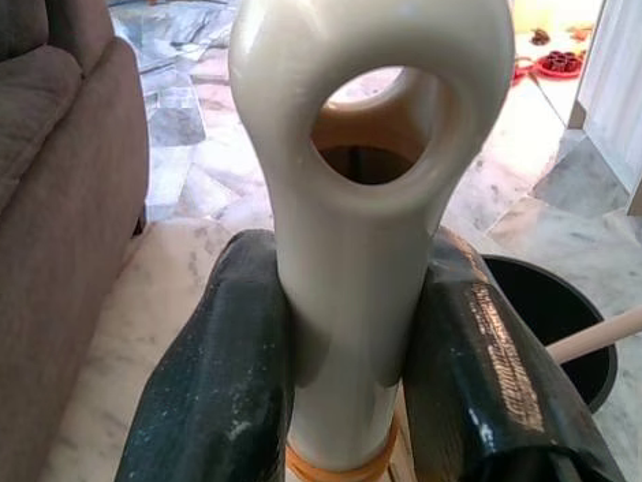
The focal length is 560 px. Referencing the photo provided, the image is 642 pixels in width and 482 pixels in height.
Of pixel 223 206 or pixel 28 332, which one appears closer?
pixel 28 332

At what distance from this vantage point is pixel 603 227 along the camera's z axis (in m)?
1.255

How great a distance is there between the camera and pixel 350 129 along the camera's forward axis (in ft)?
0.236

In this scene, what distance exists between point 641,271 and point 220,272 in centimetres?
127.0

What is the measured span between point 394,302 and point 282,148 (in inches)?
1.04

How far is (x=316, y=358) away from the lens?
3.20 inches

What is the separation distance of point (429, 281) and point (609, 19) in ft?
4.917

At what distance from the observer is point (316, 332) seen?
0.077 metres

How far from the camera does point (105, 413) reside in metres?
0.958

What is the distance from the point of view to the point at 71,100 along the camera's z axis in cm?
85.4

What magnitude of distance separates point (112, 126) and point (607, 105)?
1141mm

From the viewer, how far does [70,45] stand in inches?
35.07

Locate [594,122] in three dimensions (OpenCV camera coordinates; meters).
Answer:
(0.697, -0.304, 1.414)

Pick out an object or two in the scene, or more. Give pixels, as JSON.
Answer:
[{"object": "broom handle", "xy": [358, 172]}]

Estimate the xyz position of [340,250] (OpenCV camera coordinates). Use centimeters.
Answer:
(0.2, 0.1, 6.6)

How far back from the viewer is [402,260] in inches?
2.68

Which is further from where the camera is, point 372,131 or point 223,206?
point 223,206

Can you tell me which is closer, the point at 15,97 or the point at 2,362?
the point at 2,362
